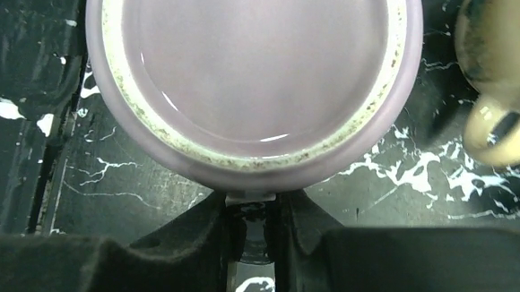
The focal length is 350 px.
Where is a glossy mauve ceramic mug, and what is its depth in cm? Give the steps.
Position in the image: (255, 44)
Edges: (90, 56), (420, 56)
Span in pixels = 420 − 90 = 330 px
True span ≈ 7.8 cm
Depth = focal length × true span / span in pixels = 350 × 7.8 / 330 = 8.3 cm
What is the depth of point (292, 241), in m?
0.08
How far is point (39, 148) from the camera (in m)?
0.24
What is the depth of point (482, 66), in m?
0.19
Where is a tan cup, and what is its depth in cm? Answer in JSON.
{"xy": [509, 30], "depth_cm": 16.8}
